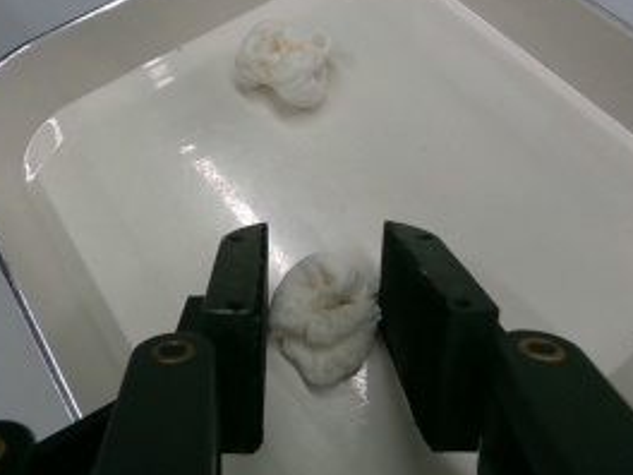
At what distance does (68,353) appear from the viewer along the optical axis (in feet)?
0.354

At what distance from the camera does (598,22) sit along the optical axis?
13.3cm

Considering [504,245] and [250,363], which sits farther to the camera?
[504,245]

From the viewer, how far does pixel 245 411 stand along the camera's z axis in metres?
0.074

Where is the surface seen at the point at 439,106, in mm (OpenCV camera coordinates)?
(32, -35, 140)

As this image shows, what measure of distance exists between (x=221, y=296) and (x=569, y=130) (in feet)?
0.346

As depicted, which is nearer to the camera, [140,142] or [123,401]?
[123,401]

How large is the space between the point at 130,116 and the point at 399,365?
0.313 feet

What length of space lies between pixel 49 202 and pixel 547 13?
138mm

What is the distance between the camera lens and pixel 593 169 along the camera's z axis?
0.131m

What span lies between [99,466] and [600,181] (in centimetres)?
12.5

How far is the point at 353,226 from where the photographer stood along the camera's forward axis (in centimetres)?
12.2

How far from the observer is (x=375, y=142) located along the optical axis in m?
0.134

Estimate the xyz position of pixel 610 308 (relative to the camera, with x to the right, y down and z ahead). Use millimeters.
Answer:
(62, 15, 114)

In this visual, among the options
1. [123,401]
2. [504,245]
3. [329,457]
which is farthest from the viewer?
[504,245]

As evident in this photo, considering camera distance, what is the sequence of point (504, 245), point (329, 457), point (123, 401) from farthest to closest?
point (504, 245) → point (329, 457) → point (123, 401)

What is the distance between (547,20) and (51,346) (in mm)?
147

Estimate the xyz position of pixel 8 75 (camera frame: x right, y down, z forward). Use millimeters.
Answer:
(-77, -41, 125)

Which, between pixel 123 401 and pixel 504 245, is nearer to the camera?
pixel 123 401

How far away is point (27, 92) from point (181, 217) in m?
0.053

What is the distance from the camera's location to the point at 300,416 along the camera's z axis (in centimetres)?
10.3

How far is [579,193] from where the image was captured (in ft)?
0.419

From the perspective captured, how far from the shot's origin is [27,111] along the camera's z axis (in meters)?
0.130
